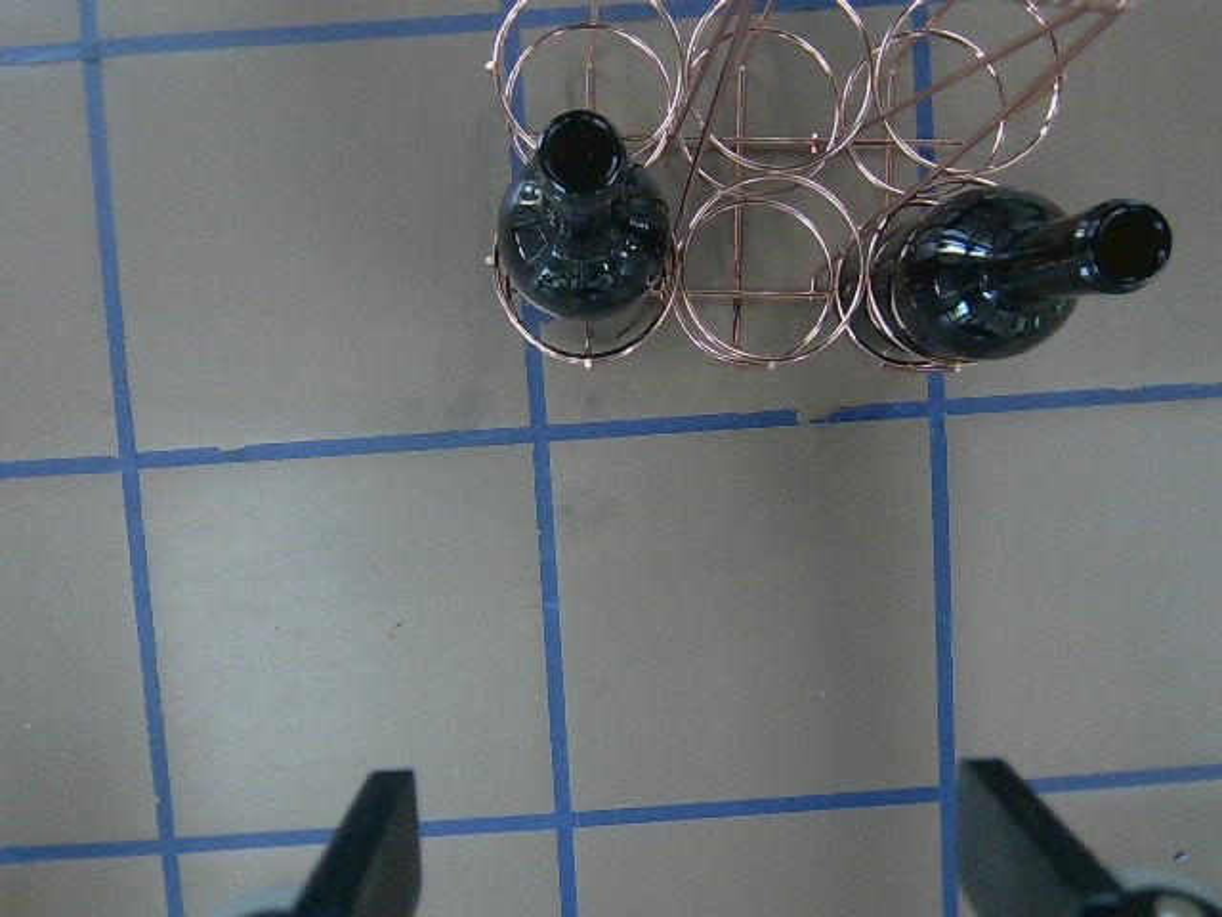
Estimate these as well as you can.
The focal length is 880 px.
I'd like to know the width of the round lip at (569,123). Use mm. 25 mm
